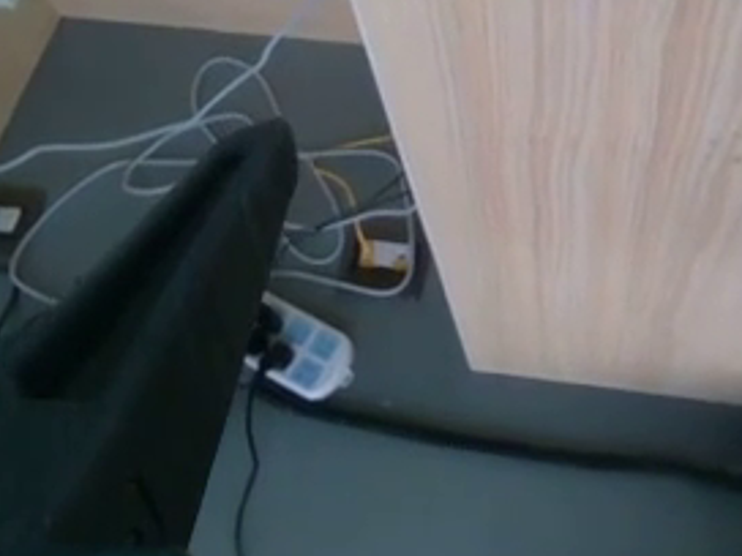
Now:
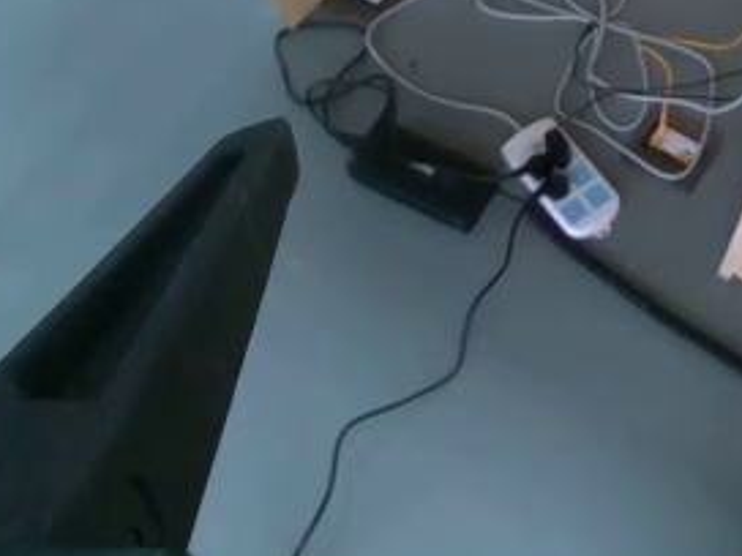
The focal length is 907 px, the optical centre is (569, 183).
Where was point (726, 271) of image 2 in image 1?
[478, 369]
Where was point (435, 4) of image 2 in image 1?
[77, 206]
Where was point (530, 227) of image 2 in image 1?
[266, 409]
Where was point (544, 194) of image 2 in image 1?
[269, 369]
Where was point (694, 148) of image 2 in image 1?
[406, 250]
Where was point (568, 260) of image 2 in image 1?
[321, 424]
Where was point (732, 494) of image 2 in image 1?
out of view
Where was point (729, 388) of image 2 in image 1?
[527, 483]
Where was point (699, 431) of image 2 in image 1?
[513, 542]
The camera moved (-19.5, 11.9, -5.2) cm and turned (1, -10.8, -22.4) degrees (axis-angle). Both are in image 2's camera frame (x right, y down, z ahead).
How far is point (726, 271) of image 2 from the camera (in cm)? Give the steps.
Same point in image 1: (478, 369)
Lens distortion: small
Corrected for the turn = (478, 369) rotated by (-1, 10.8, 22.4) degrees = (578, 368)
Disparity in x = 578 - 726 = -148 px
Pixels from centre = 578 - 569 = 9 px
Depth = (focal length * move right - pixels from centre * move ahead) / disparity = (907 * (-19.5) - 9 * (-5.2)) / (-148) = (-17686.5 - (-46.8)) / (-148) = -17639.7 / (-148) = 119.2 cm
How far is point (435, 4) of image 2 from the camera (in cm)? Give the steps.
Same point in image 1: (77, 206)
Lens distortion: small
Corrected for the turn = (77, 206) rotated by (-1, 10.8, 22.4) degrees = (299, 76)
Disparity in x = 299 - 435 = -136 px
Pixels from centre = 299 - 569 = -270 px
Depth = (focal length * move right - pixels from centre * move ahead) / disparity = (907 * (-19.5) - (-270) * (-5.2)) / (-136) = (-17686.5 - 1404) / (-136) = -19090.5 / (-136) = 140.4 cm
